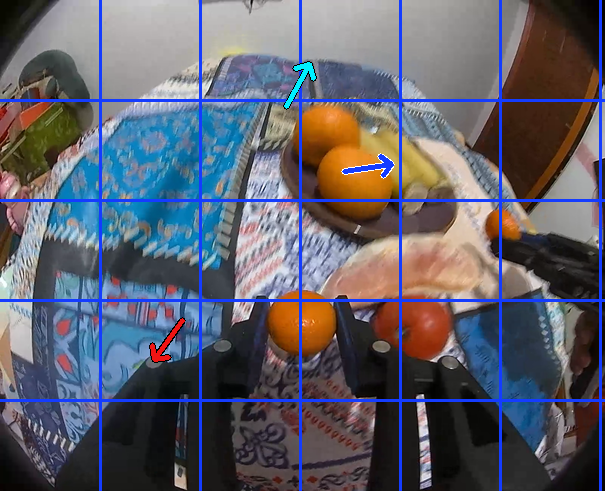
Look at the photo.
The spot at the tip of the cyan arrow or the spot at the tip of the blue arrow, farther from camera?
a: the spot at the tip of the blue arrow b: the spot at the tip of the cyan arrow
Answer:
b
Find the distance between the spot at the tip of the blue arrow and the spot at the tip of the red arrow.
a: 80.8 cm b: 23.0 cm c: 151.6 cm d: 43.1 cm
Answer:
b
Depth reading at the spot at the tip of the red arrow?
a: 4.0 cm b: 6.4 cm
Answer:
b
